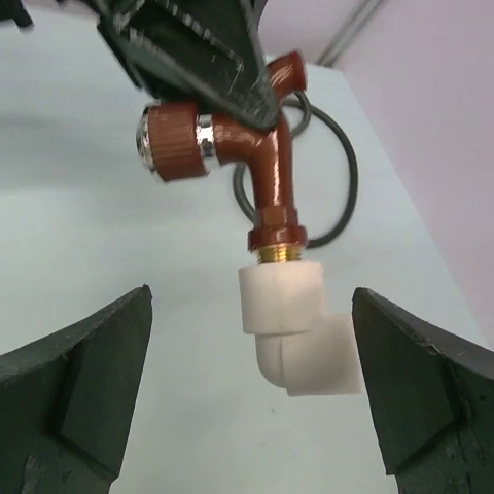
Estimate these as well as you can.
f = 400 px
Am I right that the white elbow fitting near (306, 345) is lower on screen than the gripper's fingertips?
Yes.

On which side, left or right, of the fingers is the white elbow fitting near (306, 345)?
Relative to my fingers, the white elbow fitting near (306, 345) is on my right.

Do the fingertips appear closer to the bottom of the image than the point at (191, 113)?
Yes.

